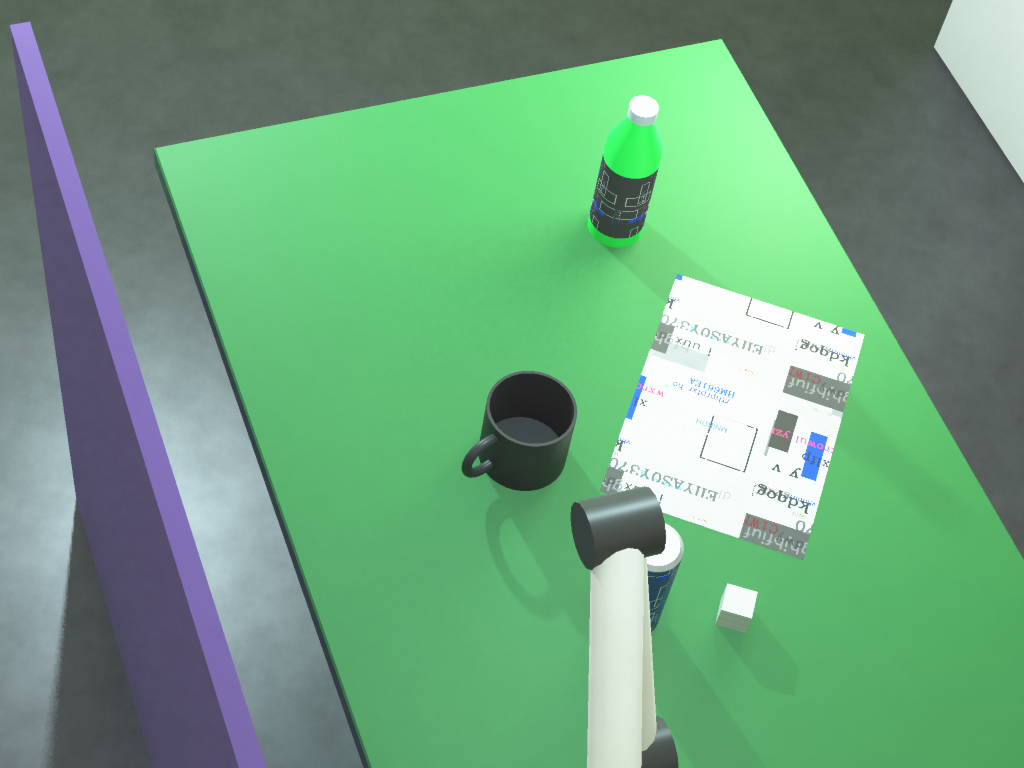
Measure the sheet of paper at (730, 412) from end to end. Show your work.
Actual size ≈ 21.0 cm
Opposite edges: (638, 382), (833, 447)
Apparent size = √((833 - 638)² + (447 - 382)²) = 206 px
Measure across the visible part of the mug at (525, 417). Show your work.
Actual size ≈ 11.6 cm
Opposite edges: (507, 487), (538, 372)
Apparent size = √((538 - 507)² + (487 - 372)²) = 119 px
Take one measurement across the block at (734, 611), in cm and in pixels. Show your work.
Actual size ≈ 4.0 cm
Opposite edges: (730, 628), (742, 588)
Apparent size = √((742 - 730)² + (628 - 588)²) = 42 px
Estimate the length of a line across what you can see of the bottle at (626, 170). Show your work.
Actual size ≈ 5.8 cm
Opposite edges: (601, 164), (655, 178)
Apparent size = √((655 - 601)² + (178 - 164)²) = 56 px
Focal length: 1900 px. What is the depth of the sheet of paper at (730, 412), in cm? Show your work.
Depth = focal length × actual size / apparent size = 1900 × 21.0 / 206 = 193.7 cm
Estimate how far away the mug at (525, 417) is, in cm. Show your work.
Depth = focal length × actual size / apparent size = 1900 × 11.6 / 119 = 185.2 cm
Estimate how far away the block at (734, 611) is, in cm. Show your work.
Depth = focal length × actual size / apparent size = 1900 × 4.0 / 42 = 181.0 cm
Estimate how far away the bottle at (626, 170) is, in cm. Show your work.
Depth = focal length × actual size / apparent size = 1900 × 5.8 / 56 = 196.8 cm
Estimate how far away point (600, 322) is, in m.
2.00
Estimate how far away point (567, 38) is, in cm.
320.8
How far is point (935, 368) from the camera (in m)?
2.89
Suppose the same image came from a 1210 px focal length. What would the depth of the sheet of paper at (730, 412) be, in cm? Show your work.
Depth = focal length × actual size / apparent size = 1210 × 21.0 / 206 = 123.3 cm
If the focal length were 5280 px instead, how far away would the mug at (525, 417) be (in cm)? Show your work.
Depth = focal length × actual size / apparent size = 5280 × 11.6 / 119 = 514.7 cm
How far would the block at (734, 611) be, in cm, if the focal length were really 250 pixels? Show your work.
Depth = focal length × actual size / apparent size = 250 × 4.0 / 42 = 23.8 cm
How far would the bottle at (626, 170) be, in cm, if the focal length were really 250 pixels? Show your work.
Depth = focal length × actual size / apparent size = 250 × 5.8 / 56 = 25.9 cm
